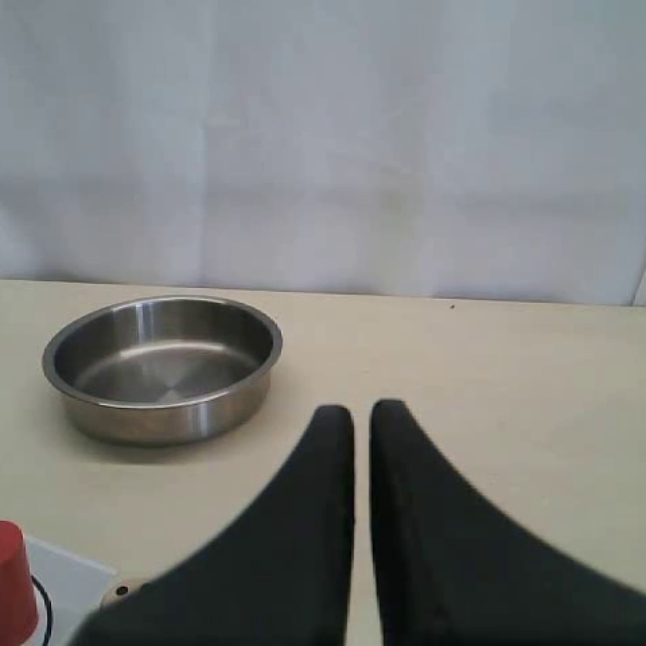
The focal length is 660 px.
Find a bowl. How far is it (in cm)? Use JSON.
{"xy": [162, 366], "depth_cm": 57.0}
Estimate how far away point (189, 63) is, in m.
0.64
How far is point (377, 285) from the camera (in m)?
0.73
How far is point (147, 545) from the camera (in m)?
0.39
